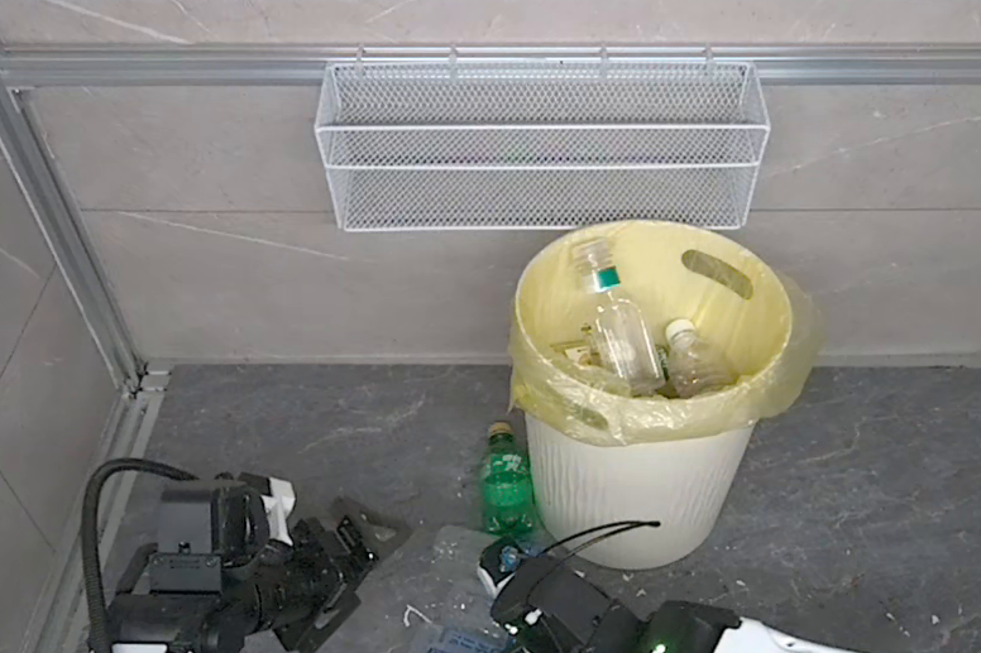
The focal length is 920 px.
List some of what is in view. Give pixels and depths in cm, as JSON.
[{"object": "white wire mesh basket", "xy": [376, 152], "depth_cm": 90.8}]
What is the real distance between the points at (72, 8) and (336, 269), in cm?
38.3
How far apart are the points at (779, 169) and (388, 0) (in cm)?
46.7
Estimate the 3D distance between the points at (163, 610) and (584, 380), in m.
0.386
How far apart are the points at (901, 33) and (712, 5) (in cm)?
19.9
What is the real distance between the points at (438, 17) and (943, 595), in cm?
81.2
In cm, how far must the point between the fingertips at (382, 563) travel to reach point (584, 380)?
24.5
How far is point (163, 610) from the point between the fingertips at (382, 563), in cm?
25.7
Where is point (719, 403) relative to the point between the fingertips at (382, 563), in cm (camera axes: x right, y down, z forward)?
29.6, -14.3, -3.6
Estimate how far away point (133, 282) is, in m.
1.167
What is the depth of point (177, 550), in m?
0.639
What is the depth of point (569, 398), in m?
0.800
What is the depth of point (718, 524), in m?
1.061
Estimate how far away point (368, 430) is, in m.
1.166
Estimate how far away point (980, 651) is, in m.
0.970
